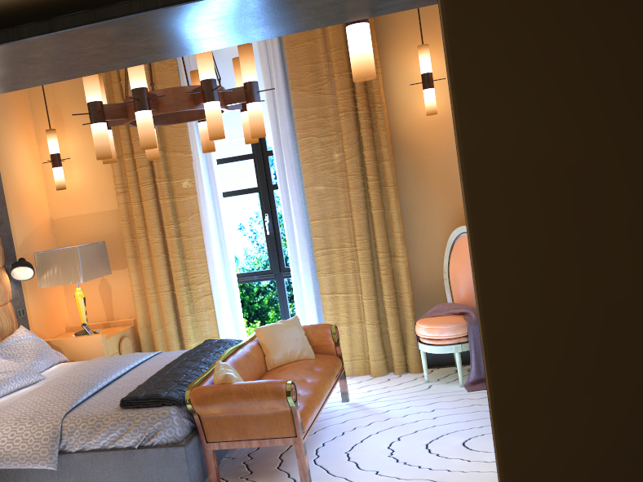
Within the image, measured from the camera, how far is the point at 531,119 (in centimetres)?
115

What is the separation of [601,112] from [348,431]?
3.88 metres

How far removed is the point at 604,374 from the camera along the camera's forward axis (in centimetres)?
117

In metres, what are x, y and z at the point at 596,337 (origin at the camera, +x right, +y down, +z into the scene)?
(0.44, 0.15, 1.16)

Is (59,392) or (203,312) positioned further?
(203,312)

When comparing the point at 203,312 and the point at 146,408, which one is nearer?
the point at 146,408

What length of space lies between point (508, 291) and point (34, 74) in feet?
5.86

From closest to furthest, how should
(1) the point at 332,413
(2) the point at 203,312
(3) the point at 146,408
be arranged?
(3) the point at 146,408 < (1) the point at 332,413 < (2) the point at 203,312

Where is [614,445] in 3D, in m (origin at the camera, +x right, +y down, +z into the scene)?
(0.47, 0.33, 1.17)

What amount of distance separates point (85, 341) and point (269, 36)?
13.9 feet

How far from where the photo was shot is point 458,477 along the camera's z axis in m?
3.78

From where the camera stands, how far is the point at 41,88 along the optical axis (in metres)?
6.47

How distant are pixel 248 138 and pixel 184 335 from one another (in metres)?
2.35

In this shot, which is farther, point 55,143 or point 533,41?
point 55,143

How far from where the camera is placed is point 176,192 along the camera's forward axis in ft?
20.2

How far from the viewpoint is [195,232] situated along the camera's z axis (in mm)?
6178

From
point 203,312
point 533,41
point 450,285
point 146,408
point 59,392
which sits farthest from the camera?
point 203,312

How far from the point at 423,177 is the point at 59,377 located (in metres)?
3.18

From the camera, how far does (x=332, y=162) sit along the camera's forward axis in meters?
5.91

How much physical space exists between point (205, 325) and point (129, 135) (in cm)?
176

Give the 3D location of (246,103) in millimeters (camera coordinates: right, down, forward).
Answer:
(-470, -851, 4509)

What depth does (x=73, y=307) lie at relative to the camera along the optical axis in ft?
21.8

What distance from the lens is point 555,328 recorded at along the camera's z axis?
3.84 ft
